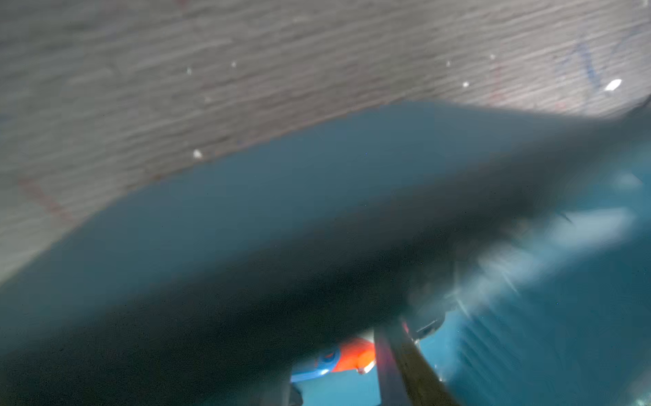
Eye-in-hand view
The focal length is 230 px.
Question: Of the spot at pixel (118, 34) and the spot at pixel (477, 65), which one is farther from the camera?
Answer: The spot at pixel (477, 65) is further away.

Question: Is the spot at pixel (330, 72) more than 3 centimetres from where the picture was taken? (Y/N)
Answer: Y

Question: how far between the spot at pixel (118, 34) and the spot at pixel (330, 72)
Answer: Close to 4.9 centimetres.

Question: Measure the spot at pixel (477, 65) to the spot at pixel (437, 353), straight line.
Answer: Approximately 15.4 centimetres.

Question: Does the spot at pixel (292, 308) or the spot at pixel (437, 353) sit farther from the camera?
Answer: The spot at pixel (437, 353) is the more distant one.

